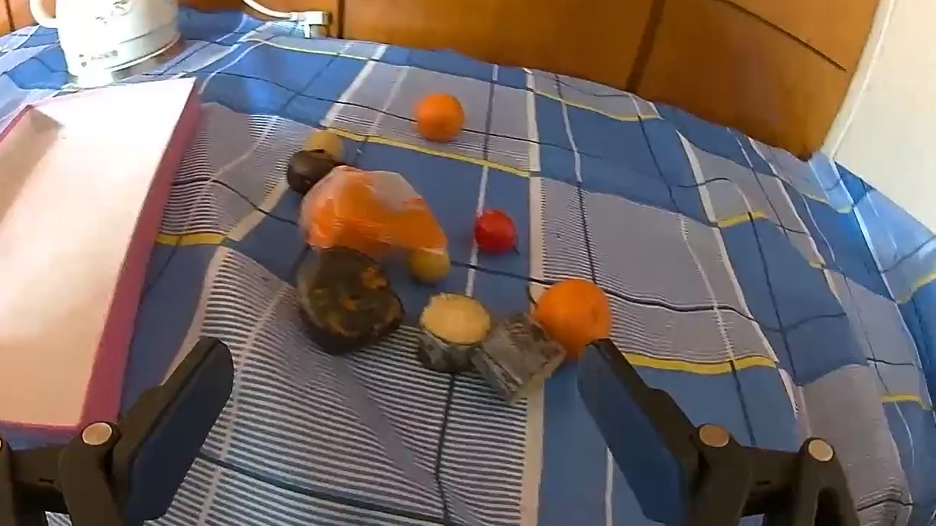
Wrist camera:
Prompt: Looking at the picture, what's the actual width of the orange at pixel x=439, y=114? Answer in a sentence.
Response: From the image, the width of the orange at pixel x=439, y=114 is estimated at 39 millimetres.

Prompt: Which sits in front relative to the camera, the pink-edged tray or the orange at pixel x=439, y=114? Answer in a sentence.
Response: Looking at the pink-edged tray and the orange at pixel x=439, y=114, the camera sits closer to the pink-edged tray.

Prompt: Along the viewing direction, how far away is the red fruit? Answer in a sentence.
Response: The camera depth at the red fruit is 258 millimetres.

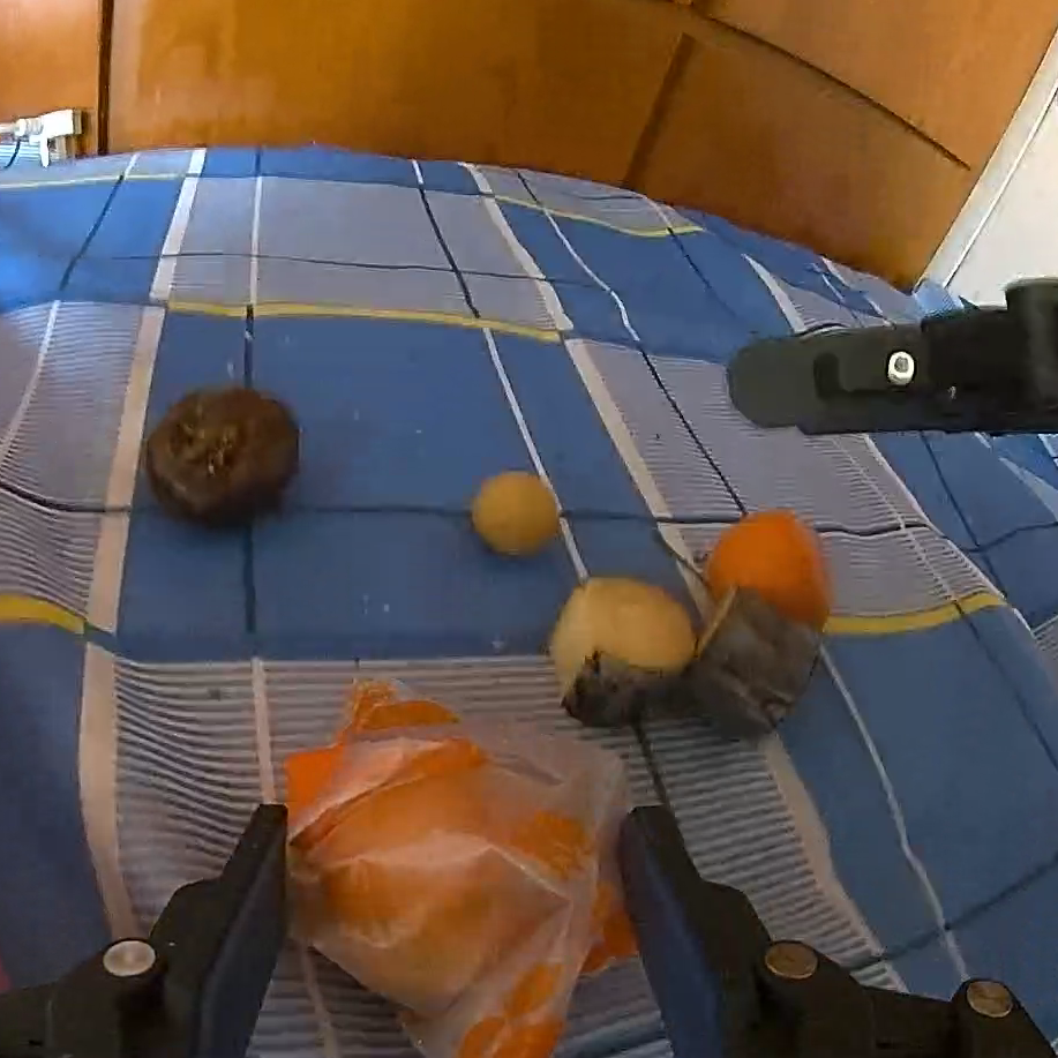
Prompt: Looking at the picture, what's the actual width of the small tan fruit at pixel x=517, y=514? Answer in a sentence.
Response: From the image, the width of the small tan fruit at pixel x=517, y=514 is estimated at 24 millimetres.

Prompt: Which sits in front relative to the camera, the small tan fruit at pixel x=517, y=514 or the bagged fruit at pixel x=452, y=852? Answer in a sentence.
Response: Looking at the small tan fruit at pixel x=517, y=514 and the bagged fruit at pixel x=452, y=852, the camera sits closer to the bagged fruit.

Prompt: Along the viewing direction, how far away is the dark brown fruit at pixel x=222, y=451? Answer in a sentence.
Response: The camera depth at the dark brown fruit at pixel x=222, y=451 is 173 millimetres.

